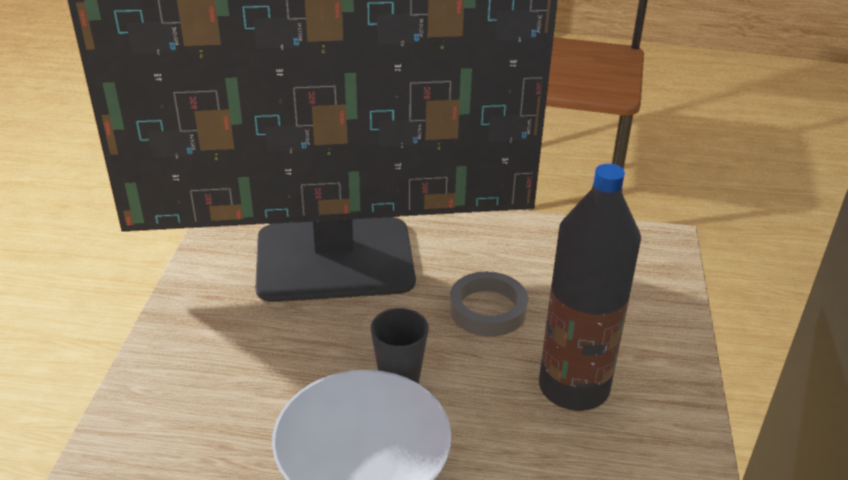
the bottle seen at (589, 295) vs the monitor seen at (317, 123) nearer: the bottle
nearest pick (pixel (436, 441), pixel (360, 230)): pixel (436, 441)
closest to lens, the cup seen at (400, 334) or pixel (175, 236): the cup seen at (400, 334)
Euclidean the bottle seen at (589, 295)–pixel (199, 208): 544 millimetres
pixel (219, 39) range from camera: 1078 millimetres
